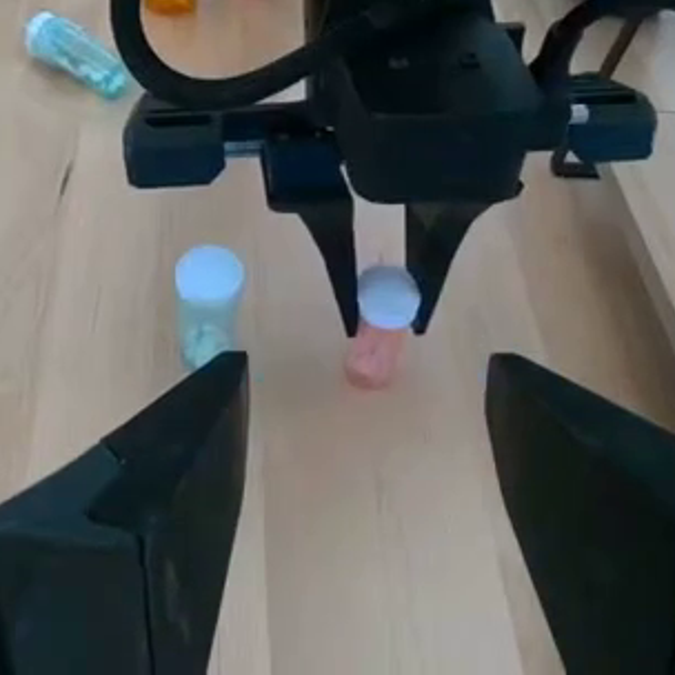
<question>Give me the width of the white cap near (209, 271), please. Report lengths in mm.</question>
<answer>26 millimetres</answer>
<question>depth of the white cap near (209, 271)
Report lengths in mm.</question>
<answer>I'd say 280 millimetres.</answer>
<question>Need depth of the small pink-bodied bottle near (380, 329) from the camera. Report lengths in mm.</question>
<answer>About 288 millimetres.</answer>
